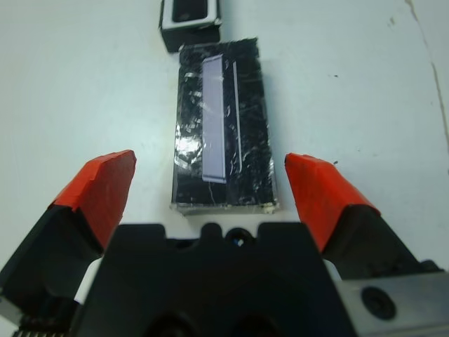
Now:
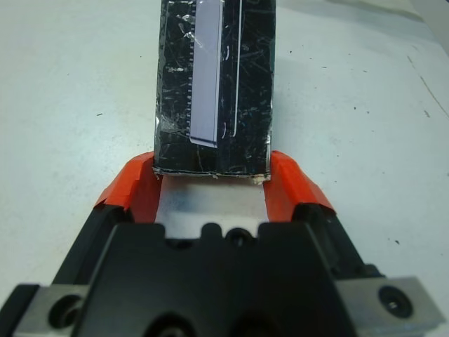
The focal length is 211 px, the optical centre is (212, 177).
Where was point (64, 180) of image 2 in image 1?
[100, 86]
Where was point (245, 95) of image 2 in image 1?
moved
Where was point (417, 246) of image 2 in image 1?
[358, 75]
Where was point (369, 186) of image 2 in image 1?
[319, 43]
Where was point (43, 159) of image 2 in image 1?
[83, 78]
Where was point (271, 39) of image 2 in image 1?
moved
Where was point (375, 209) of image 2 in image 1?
[323, 58]
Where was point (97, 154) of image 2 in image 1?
[116, 67]
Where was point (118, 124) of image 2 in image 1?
[125, 45]
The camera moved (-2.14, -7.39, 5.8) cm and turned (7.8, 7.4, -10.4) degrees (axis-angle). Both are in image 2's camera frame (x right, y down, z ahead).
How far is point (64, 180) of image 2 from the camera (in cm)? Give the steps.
Match in image 1: (100, 86)
Lens distortion: small
Without the rotation = (100, 86) rotated by (-7.8, -7.4, 10.4) degrees = (87, 92)
Parallax in y = 92 - 180 = -88 px
Pixels from centre = 92 - 177 = -85 px
Depth = (focal length * move down - pixels from centre * move ahead) / parallax = (211 * (-7.39) - (-85) * 5.8) / (-88) = (-1559.29 - (-493)) / (-88) = -1066.29 / (-88) = 12.1 cm
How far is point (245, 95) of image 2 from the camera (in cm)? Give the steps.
Match in image 1: it moved, so can't triangulate
Depth ~ 10.7 cm
